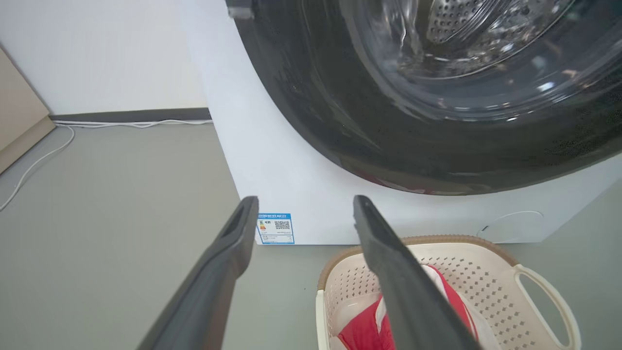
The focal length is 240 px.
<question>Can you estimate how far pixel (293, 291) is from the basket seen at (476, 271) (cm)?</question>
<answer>It's about 30.9 centimetres.</answer>
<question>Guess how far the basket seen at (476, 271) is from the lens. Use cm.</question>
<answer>Roughly 36.6 centimetres.</answer>
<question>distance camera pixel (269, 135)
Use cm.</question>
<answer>28.9 centimetres or so.</answer>
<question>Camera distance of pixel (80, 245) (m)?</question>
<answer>Somewhere near 0.536 metres.</answer>
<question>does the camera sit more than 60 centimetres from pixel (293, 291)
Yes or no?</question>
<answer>No.</answer>
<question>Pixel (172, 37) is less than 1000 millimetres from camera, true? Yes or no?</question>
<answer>Yes.</answer>
